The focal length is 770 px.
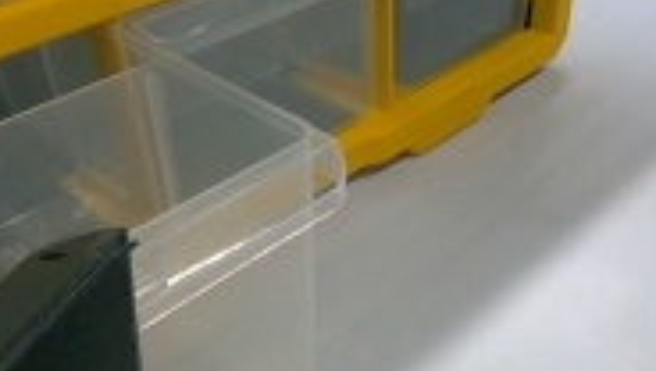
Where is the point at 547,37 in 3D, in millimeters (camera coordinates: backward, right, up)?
(-403, 116, 78)

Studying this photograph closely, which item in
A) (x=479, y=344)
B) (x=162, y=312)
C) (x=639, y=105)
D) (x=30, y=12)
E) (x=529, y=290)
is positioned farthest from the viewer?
(x=639, y=105)

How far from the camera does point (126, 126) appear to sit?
0.741 ft

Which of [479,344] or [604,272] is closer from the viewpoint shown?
[479,344]

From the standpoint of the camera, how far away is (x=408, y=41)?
34.0 cm

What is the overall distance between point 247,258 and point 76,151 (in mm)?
82

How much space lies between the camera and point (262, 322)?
0.207 meters

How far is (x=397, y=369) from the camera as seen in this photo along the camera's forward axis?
0.826 feet

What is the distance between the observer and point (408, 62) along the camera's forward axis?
0.345 m

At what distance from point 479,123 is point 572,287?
122mm

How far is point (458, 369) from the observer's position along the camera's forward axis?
0.250m

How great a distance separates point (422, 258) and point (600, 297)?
0.222 ft

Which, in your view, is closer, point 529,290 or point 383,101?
point 529,290

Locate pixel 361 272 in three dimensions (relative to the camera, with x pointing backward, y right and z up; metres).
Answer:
(-0.294, 0.013, -0.033)

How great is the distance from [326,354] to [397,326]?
28 millimetres

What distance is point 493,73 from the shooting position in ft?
1.234

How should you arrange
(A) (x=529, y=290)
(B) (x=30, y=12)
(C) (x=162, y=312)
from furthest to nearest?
(A) (x=529, y=290) > (B) (x=30, y=12) > (C) (x=162, y=312)

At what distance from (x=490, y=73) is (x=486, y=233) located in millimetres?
101

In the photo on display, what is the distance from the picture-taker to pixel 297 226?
0.570 ft

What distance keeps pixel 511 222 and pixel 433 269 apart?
0.146 feet

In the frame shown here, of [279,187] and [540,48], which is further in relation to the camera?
[540,48]

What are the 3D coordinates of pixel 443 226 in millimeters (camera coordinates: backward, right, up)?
(-315, 48, -17)

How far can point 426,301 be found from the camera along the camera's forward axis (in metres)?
0.278
